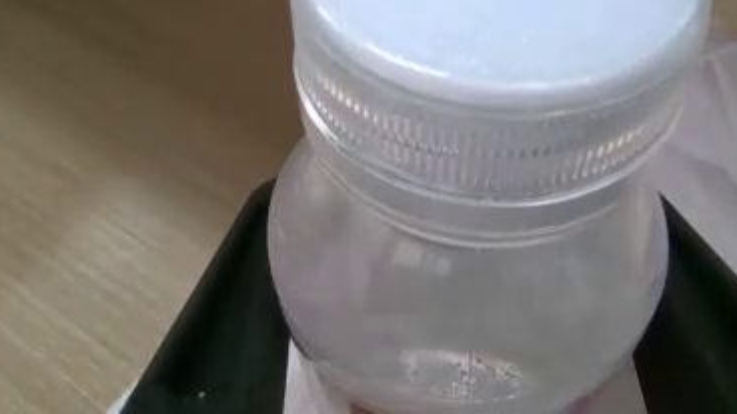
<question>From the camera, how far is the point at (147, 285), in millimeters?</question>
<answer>290 millimeters.</answer>
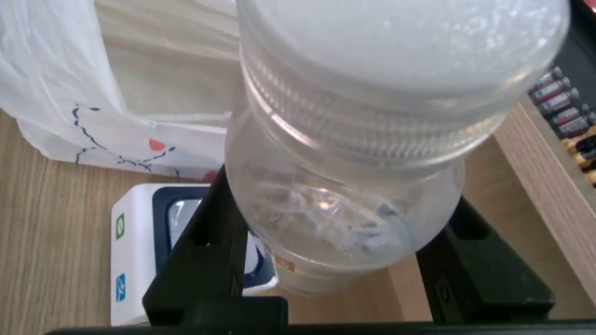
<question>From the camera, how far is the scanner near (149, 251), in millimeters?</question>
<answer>206 millimeters.</answer>
